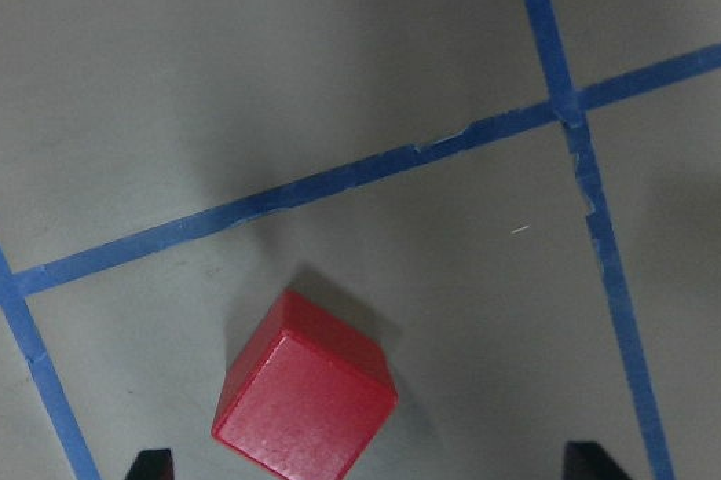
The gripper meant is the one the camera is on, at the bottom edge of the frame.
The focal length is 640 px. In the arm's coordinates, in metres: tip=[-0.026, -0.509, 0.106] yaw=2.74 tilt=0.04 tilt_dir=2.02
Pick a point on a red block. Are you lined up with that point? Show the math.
Red block: at (308, 392)
Where the gripper would land: (346, 373)
Gap right in the image ≈ -0.013 m
Gap up in the image ≈ -0.007 m
Image right, in the arm's axes = (cos(yaw), sin(yaw)) = (cos(2.74), sin(2.74)) = (-0.920, 0.391)
Image up, in the arm's axes = (-sin(yaw), cos(yaw)) = (-0.391, -0.920)
Move = gap right * image right + gap up * image up = -0.013 * (-0.920, 0.391) + (-0.007) * (-0.391, -0.920) = (0.015, 0.001) m
Goal = tip + move = (-0.026, -0.509) + (0.015, 0.001) = (-0.011, -0.508) m
Distance to move = sqrt(0.015^2 + 0.001^2) = 0.015 m
Lined up (within 0.02 m)? 0.015 < 0.02, so yes
